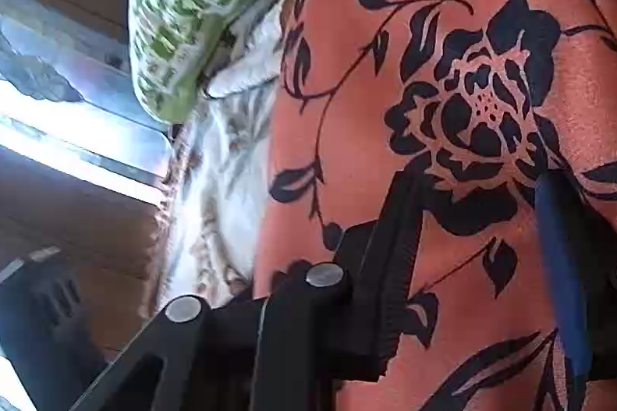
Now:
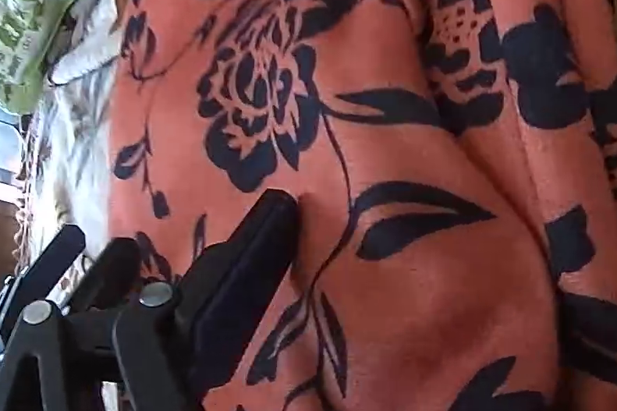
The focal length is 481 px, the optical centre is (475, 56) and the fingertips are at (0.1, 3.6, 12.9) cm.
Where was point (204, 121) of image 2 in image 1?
[399, 157]
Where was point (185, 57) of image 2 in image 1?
[356, 77]
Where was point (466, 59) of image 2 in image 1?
out of view
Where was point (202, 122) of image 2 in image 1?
[396, 158]
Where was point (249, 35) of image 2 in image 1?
[454, 75]
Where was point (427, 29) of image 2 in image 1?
out of view
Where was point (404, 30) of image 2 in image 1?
out of view
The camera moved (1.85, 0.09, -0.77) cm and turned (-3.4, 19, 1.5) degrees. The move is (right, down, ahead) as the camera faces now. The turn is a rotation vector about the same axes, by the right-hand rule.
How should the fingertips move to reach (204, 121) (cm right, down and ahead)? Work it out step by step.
In image 1: (399, 157)
Lens distortion: too large to triangulate
Depth by eye ≈ 14.2 cm
Right of the camera ≈ -9.1 cm
Down from the camera ≈ 2.2 cm
Offset = (right, down, depth) - fingertips = (-9.1, 2.2, 14.2) - (0.1, 3.6, 12.9) = (-9.2, -1.4, 1.3) cm
If I closed now, would that point be between the fingertips? no
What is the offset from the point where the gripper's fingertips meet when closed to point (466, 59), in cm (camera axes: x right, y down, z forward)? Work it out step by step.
In image 1: out of view, so can't triangulate
Depth by eye ≈ 11.0 cm
Right of the camera = (x - centre x) * depth / focal length = (466 - 475) * 11.0 / 481 = -0.2 cm
Down from the camera = (y - centre y) * depth / focal length = (59 - 56) * 11.0 / 481 = 0.1 cm
Offset = (right, down, depth) - fingertips = (-0.2, 0.1, 11.0) - (0.1, 3.6, 12.9) = (-0.3, -3.5, -1.9) cm
If I closed now, would that point be between the fingertips? no
